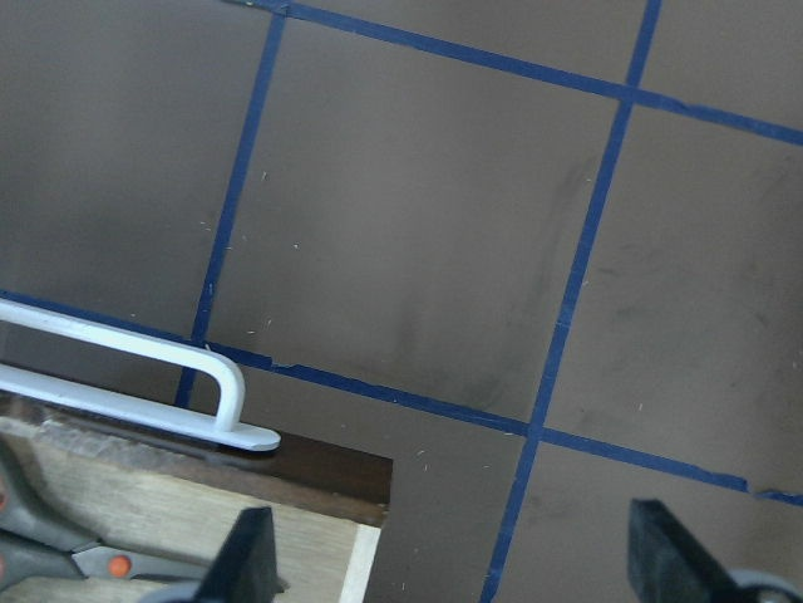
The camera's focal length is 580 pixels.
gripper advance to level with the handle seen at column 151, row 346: 95 millimetres
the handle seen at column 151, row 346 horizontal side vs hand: left
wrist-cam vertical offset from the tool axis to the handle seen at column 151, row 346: up: 29 millimetres
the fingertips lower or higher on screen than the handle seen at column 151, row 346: lower
